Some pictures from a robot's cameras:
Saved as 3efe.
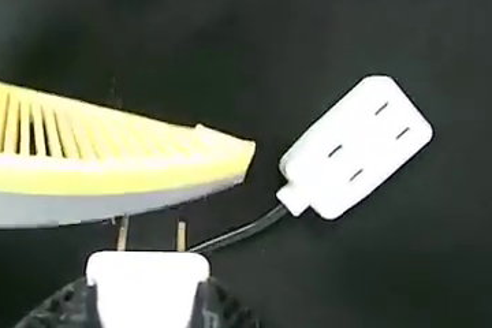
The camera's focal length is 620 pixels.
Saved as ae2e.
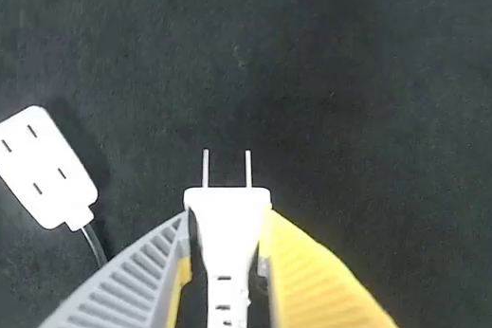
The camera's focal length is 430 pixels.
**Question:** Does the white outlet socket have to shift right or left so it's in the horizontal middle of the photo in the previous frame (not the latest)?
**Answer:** Left

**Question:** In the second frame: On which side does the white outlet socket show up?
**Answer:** Left

